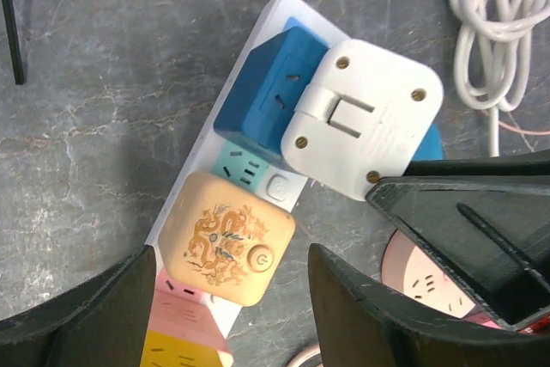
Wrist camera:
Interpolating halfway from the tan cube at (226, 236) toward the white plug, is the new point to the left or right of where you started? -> right
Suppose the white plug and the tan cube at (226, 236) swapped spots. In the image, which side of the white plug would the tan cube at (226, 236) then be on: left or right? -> right
